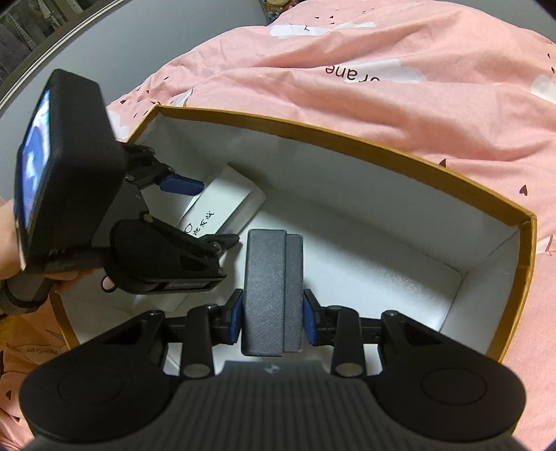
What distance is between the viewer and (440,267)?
0.17 meters

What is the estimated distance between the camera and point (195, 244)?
0.16 metres

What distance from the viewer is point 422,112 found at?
21.4cm

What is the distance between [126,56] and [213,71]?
101.9 centimetres

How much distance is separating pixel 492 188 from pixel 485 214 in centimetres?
13.9

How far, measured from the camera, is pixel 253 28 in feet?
1.36

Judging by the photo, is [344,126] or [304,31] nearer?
[344,126]

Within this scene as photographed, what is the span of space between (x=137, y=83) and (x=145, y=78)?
56 mm

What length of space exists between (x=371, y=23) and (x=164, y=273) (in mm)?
469

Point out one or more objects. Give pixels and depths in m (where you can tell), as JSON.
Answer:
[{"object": "cardboard box", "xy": [347, 142], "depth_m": 0.120}, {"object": "pink quilt", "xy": [399, 69], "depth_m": 0.265}, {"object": "white glasses box", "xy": [221, 209]}, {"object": "dark grey textured box", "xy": [272, 283], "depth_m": 0.127}]

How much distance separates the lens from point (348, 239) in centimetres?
21.2

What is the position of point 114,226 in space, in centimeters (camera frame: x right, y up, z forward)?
(-8.6, 0.5, 12.2)

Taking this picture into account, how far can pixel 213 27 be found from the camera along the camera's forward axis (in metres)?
1.18

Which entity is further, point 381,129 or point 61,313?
point 381,129

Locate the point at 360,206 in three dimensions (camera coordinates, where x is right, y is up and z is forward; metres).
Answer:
(0.063, 0.021, 0.182)

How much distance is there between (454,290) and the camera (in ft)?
0.54

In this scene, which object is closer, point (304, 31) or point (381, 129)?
point (381, 129)

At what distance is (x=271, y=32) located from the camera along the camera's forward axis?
15.82 inches
